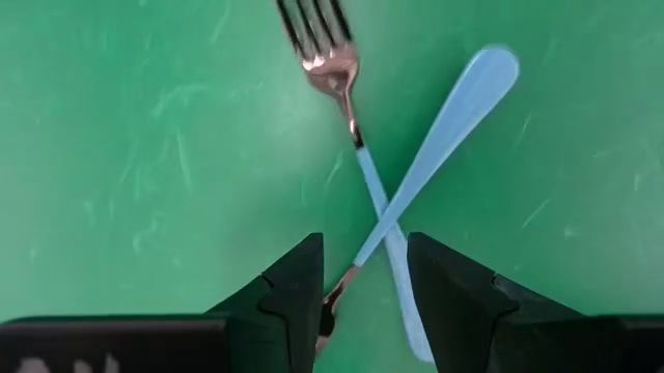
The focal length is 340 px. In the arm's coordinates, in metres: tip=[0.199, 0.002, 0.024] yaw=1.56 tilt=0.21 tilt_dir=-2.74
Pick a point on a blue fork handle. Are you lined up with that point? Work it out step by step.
Blue fork handle: at (488, 79)
Where the gripper would land: (366, 224)
Error right in the picture ~ 0.044 m
Error up in the picture ~ 0.056 m
Picture right, in the arm's axes = (cos(yaw), sin(yaw)) = (cos(1.56), sin(1.56)) = (0.011, 1.000)
Picture up, in the arm's axes = (-sin(yaw), cos(yaw)) = (-1.000, 0.011)
Move = error right * picture right + error up * picture up = 0.044 * (0.011, 1.000) + 0.056 * (-1.000, 0.011) = (-0.056, 0.045) m
Goal = tip + move = (0.199, 0.002) + (-0.056, 0.045) = (0.143, 0.047) m
Distance to move = sqrt((-0.056)**2 + 0.045**2) = 0.072 m
Lined up (within 0.02 m)? 0.072 >= 0.02, so no
